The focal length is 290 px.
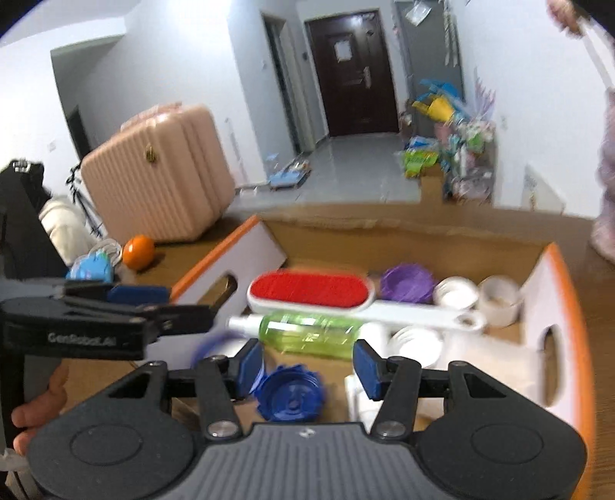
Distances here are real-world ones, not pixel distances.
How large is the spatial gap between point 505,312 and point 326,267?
0.662 ft

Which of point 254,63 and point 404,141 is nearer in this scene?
point 254,63

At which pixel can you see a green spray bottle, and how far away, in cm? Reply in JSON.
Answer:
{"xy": [307, 329], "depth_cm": 24.0}

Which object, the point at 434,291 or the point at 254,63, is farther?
the point at 254,63

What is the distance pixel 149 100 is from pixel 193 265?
10.376ft

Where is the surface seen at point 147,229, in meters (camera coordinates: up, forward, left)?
(0.094, 0.480, 0.310)

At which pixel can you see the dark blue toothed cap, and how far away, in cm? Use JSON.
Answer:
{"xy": [290, 395], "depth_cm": 19.7}

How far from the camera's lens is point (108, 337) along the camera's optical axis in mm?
106

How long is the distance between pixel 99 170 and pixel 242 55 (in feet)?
8.202

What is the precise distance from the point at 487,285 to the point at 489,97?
185.1 cm

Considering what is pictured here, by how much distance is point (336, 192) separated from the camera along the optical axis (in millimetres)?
2486

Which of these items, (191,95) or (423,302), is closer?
(423,302)

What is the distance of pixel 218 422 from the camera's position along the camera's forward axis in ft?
0.192

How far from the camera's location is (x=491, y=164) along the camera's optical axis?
1.458m

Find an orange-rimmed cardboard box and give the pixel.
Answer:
[572,307]

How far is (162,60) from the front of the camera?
6.602ft

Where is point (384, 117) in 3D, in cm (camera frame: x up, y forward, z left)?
(247.6, 381.1, -117.1)

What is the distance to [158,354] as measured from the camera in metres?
0.218

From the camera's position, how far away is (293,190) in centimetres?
270.9

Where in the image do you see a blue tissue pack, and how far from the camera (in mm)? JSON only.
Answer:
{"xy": [90, 265], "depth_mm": 397}

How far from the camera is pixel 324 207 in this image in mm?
481

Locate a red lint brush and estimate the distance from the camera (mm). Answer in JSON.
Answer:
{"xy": [307, 287], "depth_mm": 276}
